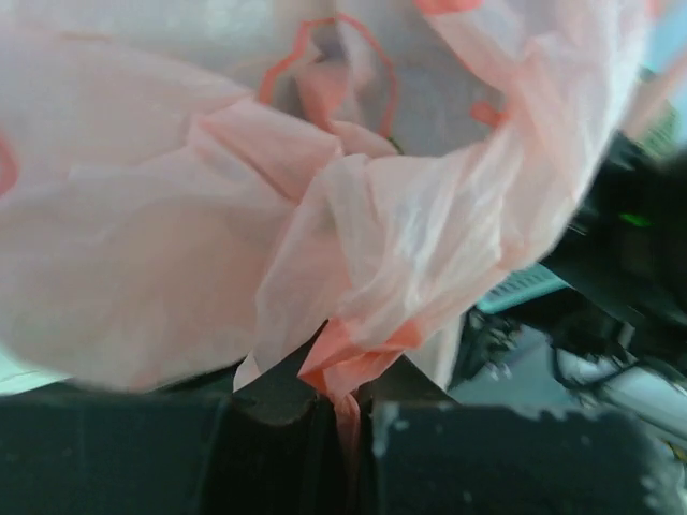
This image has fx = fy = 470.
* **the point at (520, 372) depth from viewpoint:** 62 cm
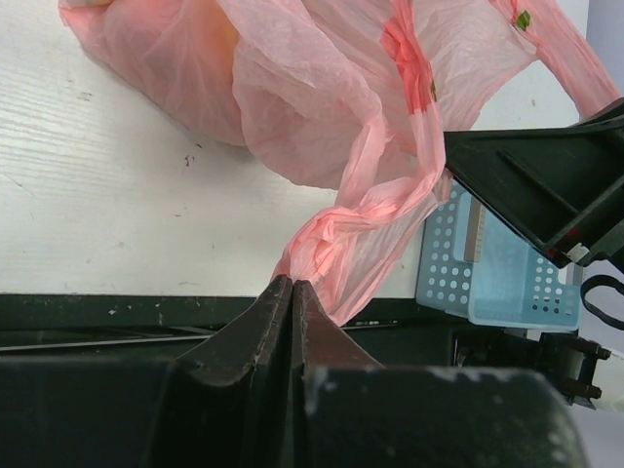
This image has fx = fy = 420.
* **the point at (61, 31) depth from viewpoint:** 28 cm
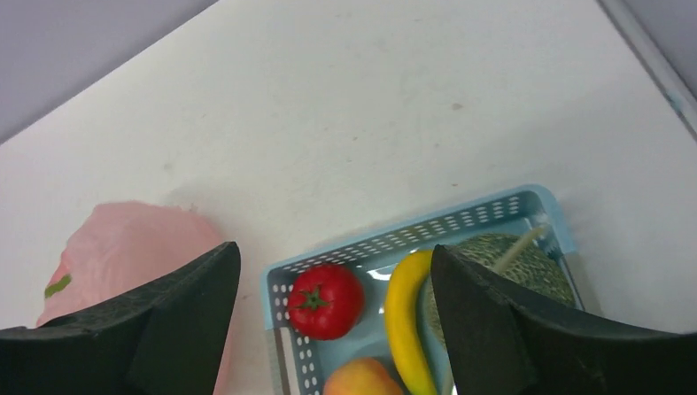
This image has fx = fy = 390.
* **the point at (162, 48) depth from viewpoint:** 68 cm
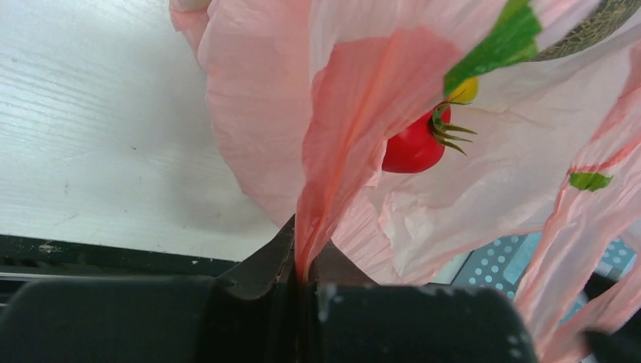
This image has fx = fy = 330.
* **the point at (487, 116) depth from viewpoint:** 25 cm
